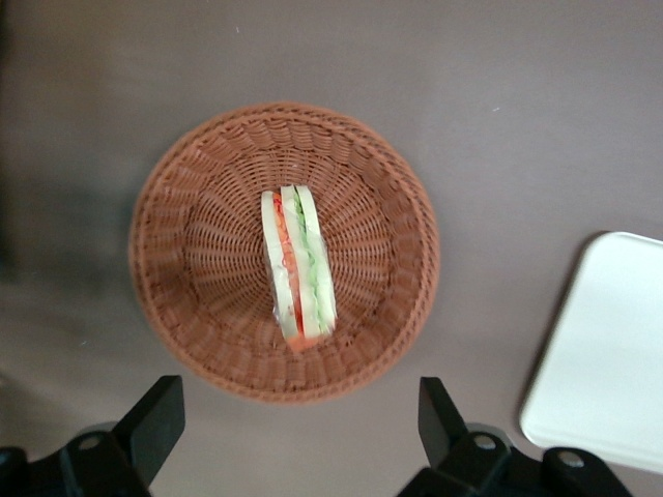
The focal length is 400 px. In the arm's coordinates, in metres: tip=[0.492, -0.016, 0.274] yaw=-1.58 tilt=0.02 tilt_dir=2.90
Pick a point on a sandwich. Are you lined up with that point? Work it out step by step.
Sandwich: pixel (297, 265)
Spot straight below the gripper: (319, 275)
Error right in the image ≈ -0.018 m
Error up in the image ≈ 0.010 m
Image right, in the arm's axes = (cos(yaw), sin(yaw)) = (cos(-1.58), sin(-1.58)) = (-0.009, -1.000)
Image up, in the arm's axes = (-sin(yaw), cos(yaw)) = (1.000, -0.009)
Move = error right × image right + error up × image up = -0.018 × (-0.009, -1.000) + 0.010 × (1.000, -0.009) = (0.010, 0.018) m
Goal = tip + move = (0.492, -0.016) + (0.010, 0.018) = (0.502, 0.002) m
Distance to move = √(0.010² + 0.018²) = 0.021 m
Lined up (within 0.02 m)? 0.021 ≥ 0.02, so no
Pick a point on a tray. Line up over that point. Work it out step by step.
Tray: pixel (606, 353)
Spot straight below the gripper: (319, 275)
Error right in the image ≈ 0.324 m
Error up in the image ≈ -0.117 m
Image right, in the arm's axes = (cos(yaw), sin(yaw)) = (cos(-1.58), sin(-1.58)) = (-0.009, -1.000)
Image up, in the arm's axes = (-sin(yaw), cos(yaw)) = (1.000, -0.009)
Move = error right × image right + error up × image up = 0.324 × (-0.009, -1.000) + (-0.117) × (1.000, -0.009) = (-0.120, -0.323) m
Goal = tip + move = (0.492, -0.016) + (-0.120, -0.323) = (0.372, -0.339) m
Distance to move = √((-0.120)² + (-0.323)²) = 0.345 m
Lined up to begin with (within 0.02 m)? 0.345 ≥ 0.02, so no
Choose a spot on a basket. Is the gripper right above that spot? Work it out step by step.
Basket: pixel (207, 269)
Spot straight below the gripper: (319, 275)
Error right in the image ≈ -0.121 m
Error up in the image ≈ -0.012 m
Image right, in the arm's axes = (cos(yaw), sin(yaw)) = (cos(-1.58), sin(-1.58)) = (-0.009, -1.000)
Image up, in the arm's axes = (-sin(yaw), cos(yaw)) = (1.000, -0.009)
Move = error right × image right + error up × image up = -0.121 × (-0.009, -1.000) + (-0.012) × (1.000, -0.009) = (-0.011, 0.121) m
Goal = tip + move = (0.492, -0.016) + (-0.011, 0.121) = (0.481, 0.105) m
Distance to move = √((-0.011)² + 0.121²) = 0.121 m
Lined up (within 0.02 m)? 0.121 ≥ 0.02, so no
